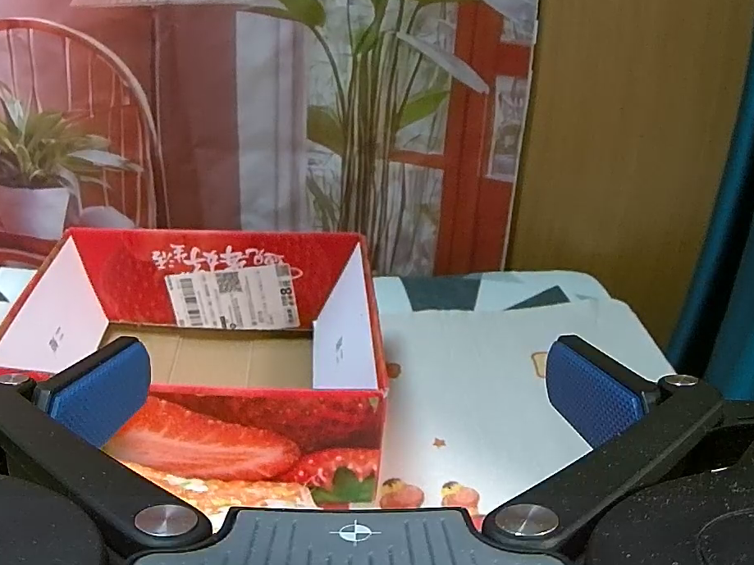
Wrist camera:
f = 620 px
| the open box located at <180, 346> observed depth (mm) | 620 |
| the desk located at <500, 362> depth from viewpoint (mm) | 620 |
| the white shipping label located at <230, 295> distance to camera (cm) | 61.7 |
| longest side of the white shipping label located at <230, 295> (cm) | 12.8 |
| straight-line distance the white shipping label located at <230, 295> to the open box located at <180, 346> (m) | 0.080 |
